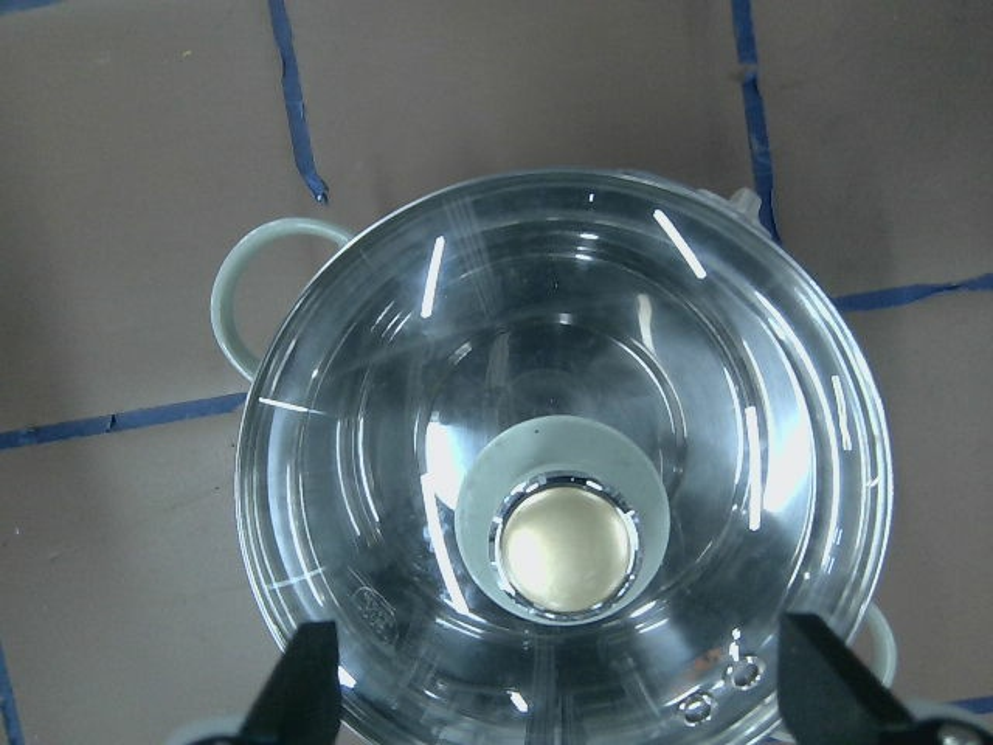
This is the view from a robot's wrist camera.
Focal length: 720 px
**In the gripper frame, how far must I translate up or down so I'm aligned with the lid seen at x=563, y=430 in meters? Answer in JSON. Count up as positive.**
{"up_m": 0.033}

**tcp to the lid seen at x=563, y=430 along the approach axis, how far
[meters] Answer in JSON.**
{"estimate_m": 0.076}

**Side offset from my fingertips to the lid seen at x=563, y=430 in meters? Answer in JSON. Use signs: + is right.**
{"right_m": 0.008}

